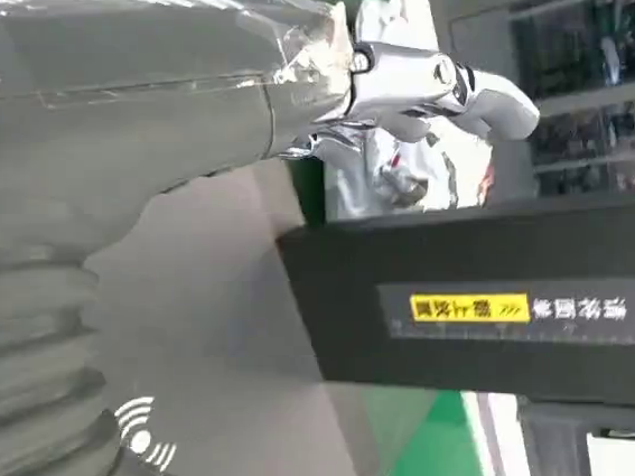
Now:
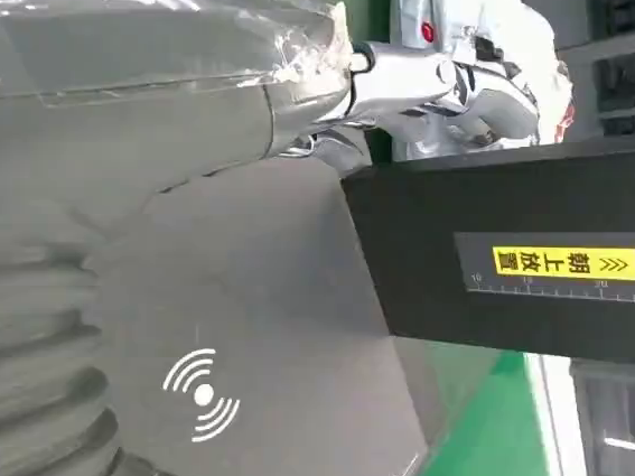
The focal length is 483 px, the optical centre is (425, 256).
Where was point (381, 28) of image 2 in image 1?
hidden
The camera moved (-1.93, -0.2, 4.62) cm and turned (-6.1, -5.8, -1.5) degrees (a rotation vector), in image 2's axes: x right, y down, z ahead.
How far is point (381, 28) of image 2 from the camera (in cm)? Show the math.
In image 1: hidden, so can't triangulate
Depth: about 45.5 cm
